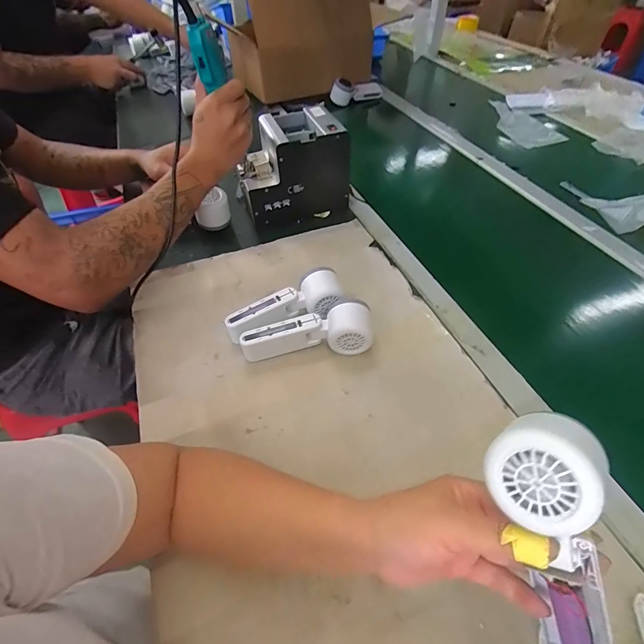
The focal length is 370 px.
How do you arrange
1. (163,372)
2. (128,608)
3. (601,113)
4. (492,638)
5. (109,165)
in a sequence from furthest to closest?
(601,113), (109,165), (163,372), (128,608), (492,638)

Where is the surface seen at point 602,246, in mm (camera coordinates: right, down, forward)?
(485, -130, 635)

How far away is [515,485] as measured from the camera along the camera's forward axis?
0.685ft

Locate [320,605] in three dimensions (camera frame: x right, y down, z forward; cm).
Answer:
(-0.1, 23.9, 30.9)

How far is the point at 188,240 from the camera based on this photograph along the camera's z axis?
65.3cm

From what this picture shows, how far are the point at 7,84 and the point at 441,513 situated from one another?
53.91 inches

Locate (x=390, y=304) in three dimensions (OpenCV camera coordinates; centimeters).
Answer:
(9.8, -2.5, 52.6)

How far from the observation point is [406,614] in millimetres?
304

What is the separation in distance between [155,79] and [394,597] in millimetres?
1481

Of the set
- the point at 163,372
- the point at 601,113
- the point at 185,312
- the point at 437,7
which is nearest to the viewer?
the point at 163,372

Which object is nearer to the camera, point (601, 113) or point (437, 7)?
point (601, 113)

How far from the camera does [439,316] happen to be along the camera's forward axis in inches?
20.49

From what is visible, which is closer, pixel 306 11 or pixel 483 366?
pixel 483 366

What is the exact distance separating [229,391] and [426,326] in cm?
27.3

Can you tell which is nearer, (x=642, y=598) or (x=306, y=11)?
(x=642, y=598)

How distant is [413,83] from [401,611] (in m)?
1.60

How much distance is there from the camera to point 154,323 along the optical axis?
20.53 inches

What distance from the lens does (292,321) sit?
1.526 feet

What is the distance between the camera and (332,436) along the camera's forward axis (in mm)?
410

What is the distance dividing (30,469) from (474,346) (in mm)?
463

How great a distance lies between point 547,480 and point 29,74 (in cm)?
134.4

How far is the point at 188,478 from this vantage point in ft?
1.00

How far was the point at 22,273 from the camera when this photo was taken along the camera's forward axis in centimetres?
42.1
